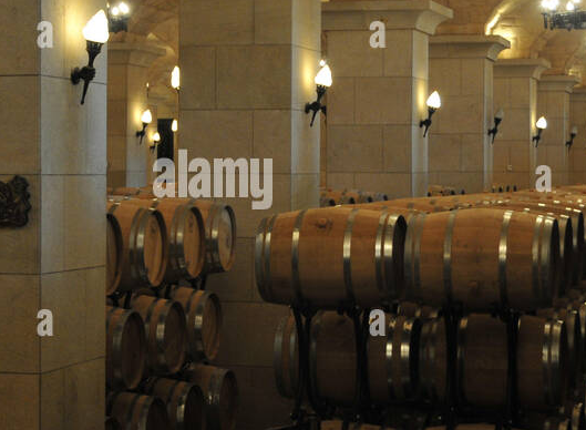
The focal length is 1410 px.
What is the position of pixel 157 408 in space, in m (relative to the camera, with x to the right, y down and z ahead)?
(-0.95, 1.36, 9.84)

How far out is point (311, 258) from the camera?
8353mm

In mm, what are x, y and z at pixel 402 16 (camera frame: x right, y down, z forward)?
(1340, -2440, 17433)

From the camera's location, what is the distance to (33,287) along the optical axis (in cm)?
749

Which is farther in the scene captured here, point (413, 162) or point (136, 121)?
point (136, 121)

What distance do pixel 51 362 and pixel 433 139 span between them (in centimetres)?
1577

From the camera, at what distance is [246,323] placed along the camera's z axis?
11.9 metres

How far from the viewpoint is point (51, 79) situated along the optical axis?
759cm

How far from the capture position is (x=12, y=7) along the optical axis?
7.53 metres

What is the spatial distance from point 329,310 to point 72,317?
1.61m

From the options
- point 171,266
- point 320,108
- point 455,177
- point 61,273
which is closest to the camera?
point 61,273

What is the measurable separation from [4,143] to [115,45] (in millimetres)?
19199

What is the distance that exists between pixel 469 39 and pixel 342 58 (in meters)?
5.78

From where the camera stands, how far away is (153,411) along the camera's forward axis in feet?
32.1

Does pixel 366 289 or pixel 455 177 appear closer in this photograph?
pixel 366 289

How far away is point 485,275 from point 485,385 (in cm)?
68

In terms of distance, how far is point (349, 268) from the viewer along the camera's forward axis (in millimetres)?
8263

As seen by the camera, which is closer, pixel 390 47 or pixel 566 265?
pixel 566 265

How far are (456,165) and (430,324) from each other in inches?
576

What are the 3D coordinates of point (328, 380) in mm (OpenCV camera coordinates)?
(211, 995, 8483)

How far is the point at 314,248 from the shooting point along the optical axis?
837 centimetres

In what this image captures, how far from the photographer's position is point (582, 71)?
40.9 meters

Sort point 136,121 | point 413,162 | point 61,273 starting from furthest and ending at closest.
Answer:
point 136,121
point 413,162
point 61,273
